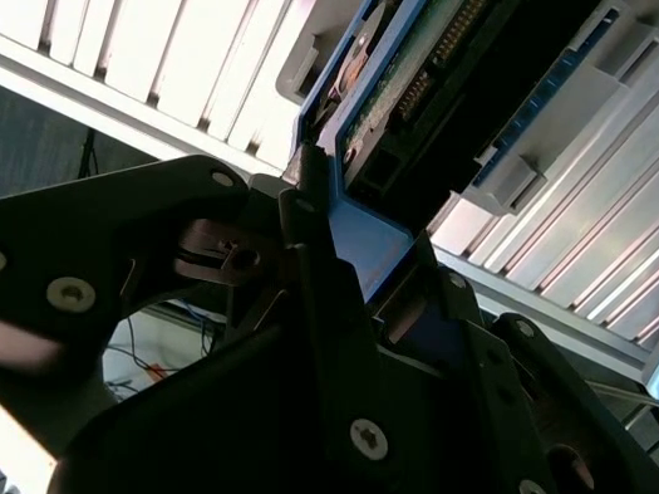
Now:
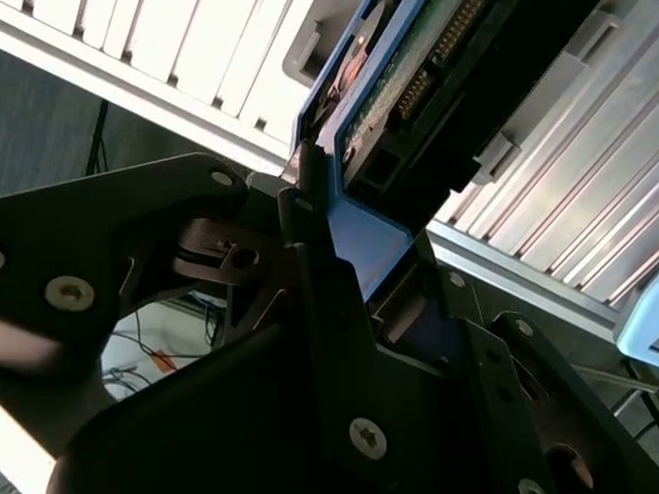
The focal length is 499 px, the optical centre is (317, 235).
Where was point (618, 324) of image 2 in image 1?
[648, 365]
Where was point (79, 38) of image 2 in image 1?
[45, 53]
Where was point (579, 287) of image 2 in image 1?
[605, 324]
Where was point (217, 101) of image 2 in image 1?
[203, 123]
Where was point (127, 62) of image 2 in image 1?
[101, 79]
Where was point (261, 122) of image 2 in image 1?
[253, 146]
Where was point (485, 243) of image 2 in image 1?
[502, 277]
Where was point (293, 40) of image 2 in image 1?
[287, 56]
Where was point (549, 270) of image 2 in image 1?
[572, 306]
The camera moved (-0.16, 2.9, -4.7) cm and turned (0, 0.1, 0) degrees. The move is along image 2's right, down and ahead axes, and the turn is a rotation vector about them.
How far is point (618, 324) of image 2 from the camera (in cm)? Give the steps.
Match in image 1: (648, 365)
Lens distortion: small
Corrected for the turn = (648, 365) rotated by (0, -0.1, 0) degrees = (647, 365)
Parallax in y = 365 - 324 = 41 px
Pixels from centre = 365 - 235 = 130 px
Depth = (focal length * move down - pixels from centre * move ahead) / parallax = (499 * 2.9 - 130 * (-4.7)) / 41 = (1447.1 - (-611)) / 41 = 2058.1 / 41 = 50.2 cm
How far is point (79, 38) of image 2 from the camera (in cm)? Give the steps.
Match in image 1: (45, 53)
Lens distortion: small
Corrected for the turn = (45, 53) rotated by (0, -0.1, 0) degrees = (44, 53)
Parallax in x = 44 - 79 = -35 px
Pixels from centre = 44 - 317 = -273 px
Depth = (focal length * move right - pixels from centre * move ahead) / parallax = (499 * (-0.16) - (-273) * (-4.7)) / (-35) = (-79.84 - 1283.1) / (-35) = -1362.94 / (-35) = 38.9 cm
